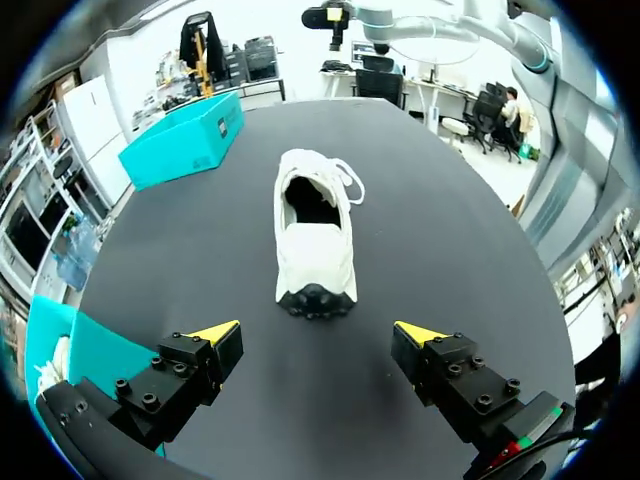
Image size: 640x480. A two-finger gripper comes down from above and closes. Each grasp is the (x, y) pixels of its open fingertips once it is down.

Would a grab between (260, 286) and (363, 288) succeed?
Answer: No

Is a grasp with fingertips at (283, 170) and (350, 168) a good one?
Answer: No

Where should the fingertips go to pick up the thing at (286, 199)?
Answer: [[273, 193], [349, 188]]

